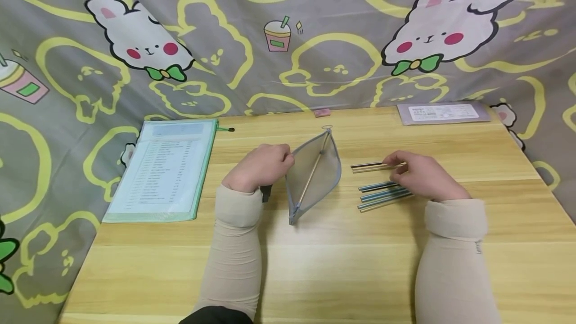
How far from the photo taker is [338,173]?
40.9cm

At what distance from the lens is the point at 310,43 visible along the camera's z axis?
1.397 ft

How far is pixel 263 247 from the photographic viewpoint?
441mm

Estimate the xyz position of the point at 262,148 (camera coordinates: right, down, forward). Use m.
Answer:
(-0.046, -0.029, 0.374)

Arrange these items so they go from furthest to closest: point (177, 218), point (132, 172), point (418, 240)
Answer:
1. point (132, 172)
2. point (177, 218)
3. point (418, 240)

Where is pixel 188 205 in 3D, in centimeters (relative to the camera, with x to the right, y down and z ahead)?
(-23.7, 11.3, 49.6)

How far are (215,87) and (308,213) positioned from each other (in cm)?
42.1

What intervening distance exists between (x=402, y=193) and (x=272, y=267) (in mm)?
329

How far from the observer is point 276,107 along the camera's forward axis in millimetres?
614

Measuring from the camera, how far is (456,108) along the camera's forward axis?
570 mm

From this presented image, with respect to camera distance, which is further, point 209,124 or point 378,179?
point 209,124

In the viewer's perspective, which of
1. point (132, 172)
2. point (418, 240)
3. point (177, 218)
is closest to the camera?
point (418, 240)

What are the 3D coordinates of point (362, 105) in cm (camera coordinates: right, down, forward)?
(21.5, -18.4, 60.0)

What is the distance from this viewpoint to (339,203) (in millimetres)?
472

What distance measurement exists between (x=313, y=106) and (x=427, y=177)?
367 millimetres

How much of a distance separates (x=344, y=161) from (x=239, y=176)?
293 mm

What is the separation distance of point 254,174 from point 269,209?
191 millimetres

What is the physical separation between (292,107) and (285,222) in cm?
35.7

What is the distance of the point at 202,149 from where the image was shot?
22.94 inches

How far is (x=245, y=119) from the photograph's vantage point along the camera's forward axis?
63.7 centimetres

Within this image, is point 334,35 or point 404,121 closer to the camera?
point 334,35

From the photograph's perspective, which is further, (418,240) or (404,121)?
(404,121)

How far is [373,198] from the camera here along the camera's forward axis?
1.535ft
